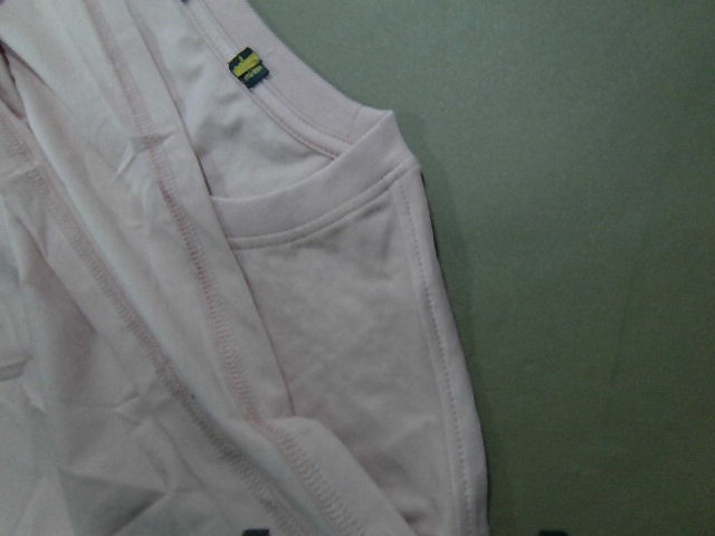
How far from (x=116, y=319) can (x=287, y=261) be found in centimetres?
7.7

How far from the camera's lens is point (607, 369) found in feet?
0.53

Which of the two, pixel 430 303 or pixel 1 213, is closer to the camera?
pixel 430 303

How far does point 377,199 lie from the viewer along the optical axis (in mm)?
184

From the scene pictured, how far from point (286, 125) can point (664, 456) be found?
169mm

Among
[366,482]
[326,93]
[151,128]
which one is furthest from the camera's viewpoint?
[151,128]

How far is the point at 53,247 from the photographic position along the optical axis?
22.1 centimetres

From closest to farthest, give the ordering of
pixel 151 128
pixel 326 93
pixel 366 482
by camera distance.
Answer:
pixel 366 482
pixel 326 93
pixel 151 128

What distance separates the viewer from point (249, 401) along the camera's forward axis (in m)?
0.19

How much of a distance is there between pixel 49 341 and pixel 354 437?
5.42 inches

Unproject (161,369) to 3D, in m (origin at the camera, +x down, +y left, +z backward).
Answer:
(0.040, 0.077, -0.201)

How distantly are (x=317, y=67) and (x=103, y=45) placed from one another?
102 mm

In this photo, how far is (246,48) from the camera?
20.7 centimetres

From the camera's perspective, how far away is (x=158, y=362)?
202mm

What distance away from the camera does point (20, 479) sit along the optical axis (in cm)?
22.0

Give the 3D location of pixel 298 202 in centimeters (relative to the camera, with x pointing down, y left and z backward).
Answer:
(-2.4, 2.3, -19.4)

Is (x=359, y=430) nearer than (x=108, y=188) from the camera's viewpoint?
Yes

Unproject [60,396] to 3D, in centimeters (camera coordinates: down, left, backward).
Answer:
(5.4, 12.4, -21.5)

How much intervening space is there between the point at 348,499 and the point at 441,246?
3.58 inches

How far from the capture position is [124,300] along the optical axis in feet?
0.69

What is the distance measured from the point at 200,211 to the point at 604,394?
15.9 cm

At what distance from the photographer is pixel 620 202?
6.46 inches
